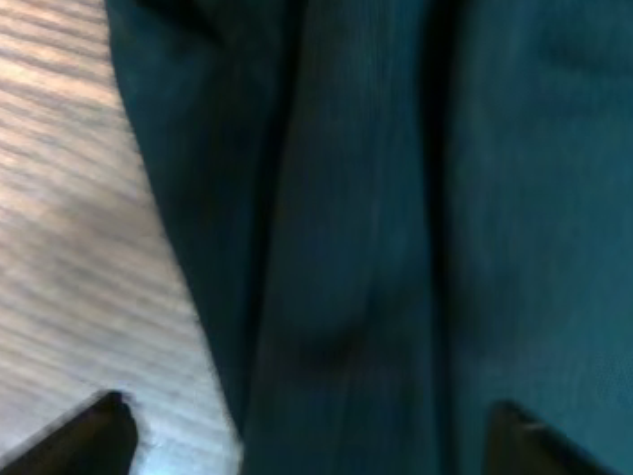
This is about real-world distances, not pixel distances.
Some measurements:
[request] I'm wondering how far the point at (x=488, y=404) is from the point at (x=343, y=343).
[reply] 3.6 cm
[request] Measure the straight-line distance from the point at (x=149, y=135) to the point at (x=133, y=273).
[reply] 3.1 cm
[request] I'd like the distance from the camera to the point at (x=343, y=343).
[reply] 12.6 cm
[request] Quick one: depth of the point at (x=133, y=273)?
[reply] 13.1 cm
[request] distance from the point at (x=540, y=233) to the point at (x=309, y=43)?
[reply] 6.3 cm
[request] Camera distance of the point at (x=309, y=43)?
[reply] 11.9 cm
